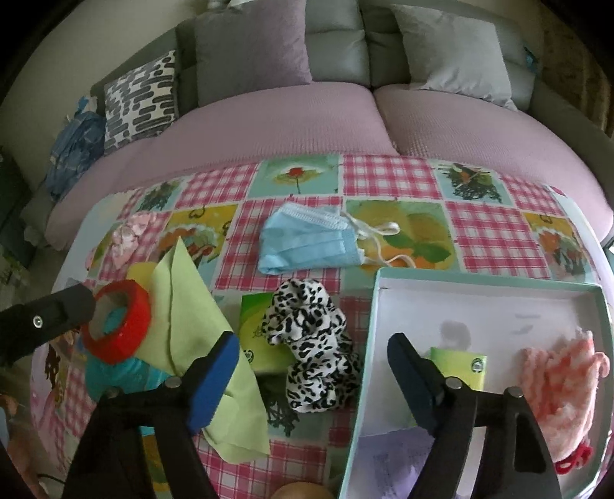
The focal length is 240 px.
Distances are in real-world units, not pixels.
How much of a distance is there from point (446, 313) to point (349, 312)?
82mm

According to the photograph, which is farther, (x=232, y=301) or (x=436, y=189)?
(x=436, y=189)

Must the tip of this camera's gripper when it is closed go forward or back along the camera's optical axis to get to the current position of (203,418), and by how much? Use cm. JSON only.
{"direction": "back", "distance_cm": 6.4}

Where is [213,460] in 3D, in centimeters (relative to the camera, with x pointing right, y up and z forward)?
(-7.9, -15.4, 13.4)

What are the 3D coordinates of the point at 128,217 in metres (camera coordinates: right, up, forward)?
(-0.327, 0.097, 0.320)

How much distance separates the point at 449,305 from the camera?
0.561 ft

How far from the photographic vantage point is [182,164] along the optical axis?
39.9 cm

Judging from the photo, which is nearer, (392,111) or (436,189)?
(436,189)

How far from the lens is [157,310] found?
4.48 inches

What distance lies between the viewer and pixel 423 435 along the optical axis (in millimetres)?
105

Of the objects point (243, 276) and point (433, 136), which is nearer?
point (243, 276)

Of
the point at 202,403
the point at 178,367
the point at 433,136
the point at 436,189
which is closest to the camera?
the point at 202,403

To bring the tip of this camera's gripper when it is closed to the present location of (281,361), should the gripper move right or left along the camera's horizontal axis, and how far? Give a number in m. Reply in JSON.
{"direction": "left", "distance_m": 0.021}

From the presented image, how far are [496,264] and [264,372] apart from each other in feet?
0.78

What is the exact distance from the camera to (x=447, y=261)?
20.0cm

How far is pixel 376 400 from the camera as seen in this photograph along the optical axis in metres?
0.15

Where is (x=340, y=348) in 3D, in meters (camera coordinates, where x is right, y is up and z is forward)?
(0.020, -0.052, 0.153)

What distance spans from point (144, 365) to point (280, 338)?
3.34 inches

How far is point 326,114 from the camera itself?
1.367ft

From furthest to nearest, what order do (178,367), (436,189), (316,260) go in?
1. (436,189)
2. (316,260)
3. (178,367)

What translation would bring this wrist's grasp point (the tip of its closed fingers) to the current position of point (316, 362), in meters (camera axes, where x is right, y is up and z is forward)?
(0.002, -0.020, 0.009)

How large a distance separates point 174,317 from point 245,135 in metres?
0.42

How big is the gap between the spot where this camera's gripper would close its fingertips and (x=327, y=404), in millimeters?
50

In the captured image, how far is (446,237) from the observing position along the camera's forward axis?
0.21 m

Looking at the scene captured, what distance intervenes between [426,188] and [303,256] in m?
0.18

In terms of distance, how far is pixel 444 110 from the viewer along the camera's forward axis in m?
0.40

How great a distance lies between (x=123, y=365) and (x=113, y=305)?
4.3cm
